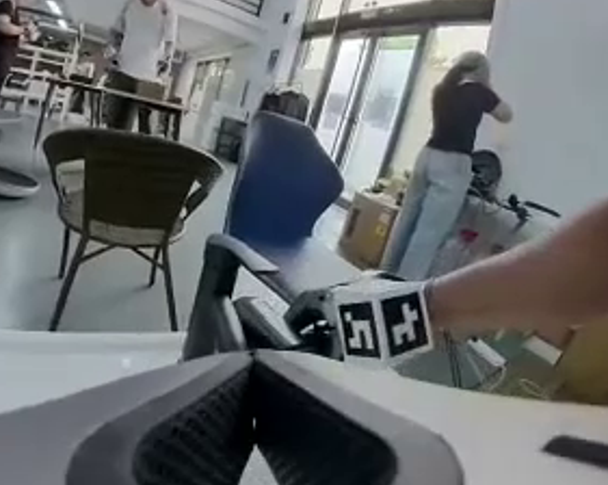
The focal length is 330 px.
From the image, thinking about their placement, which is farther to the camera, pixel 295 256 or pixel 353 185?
pixel 353 185

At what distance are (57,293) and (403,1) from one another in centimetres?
456.5

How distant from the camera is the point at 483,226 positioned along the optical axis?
2.20 metres

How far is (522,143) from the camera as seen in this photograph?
2.34m

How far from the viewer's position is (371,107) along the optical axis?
392.4cm

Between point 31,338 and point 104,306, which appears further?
point 104,306

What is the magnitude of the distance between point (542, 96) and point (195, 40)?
582.1cm

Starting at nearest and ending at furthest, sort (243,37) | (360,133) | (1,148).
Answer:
(1,148) → (360,133) → (243,37)

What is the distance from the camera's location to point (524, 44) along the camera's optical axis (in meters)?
2.21

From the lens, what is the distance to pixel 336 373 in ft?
0.33

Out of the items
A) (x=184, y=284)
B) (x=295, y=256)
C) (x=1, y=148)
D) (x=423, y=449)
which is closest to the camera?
(x=423, y=449)

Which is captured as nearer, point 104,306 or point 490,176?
point 104,306

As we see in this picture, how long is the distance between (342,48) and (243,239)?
4.34 meters

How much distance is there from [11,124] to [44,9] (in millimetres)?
3183

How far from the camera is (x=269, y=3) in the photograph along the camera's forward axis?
5.13 metres

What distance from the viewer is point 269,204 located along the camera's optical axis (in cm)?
99.5

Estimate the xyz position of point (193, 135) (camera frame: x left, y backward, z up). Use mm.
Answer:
(2020, -5554, 1963)

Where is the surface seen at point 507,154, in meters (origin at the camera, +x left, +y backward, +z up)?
(-1.660, -2.436, 0.642)

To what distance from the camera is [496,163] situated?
2435 millimetres

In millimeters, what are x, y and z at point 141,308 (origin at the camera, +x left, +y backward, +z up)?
(628, -1198, -280)

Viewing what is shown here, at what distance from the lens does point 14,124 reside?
2721 mm

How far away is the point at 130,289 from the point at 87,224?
1.942 ft

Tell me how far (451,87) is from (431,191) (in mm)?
632
